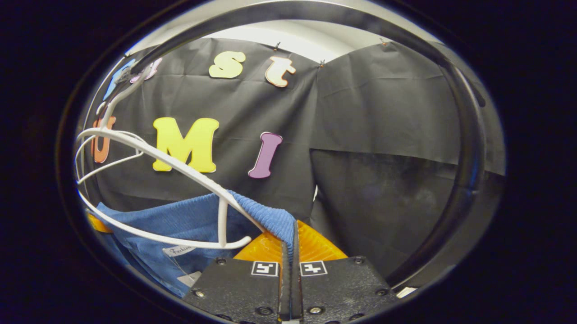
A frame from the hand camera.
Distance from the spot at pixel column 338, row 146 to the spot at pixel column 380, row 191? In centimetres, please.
approximately 26.0 cm
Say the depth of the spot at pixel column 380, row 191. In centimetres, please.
approximately 41.8 cm
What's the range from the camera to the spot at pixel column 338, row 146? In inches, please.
approximately 21.9 in
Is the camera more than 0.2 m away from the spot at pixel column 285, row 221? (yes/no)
no
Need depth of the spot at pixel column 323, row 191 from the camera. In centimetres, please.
approximately 66.4 cm
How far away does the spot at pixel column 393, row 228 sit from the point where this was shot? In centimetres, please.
approximately 37.4 cm
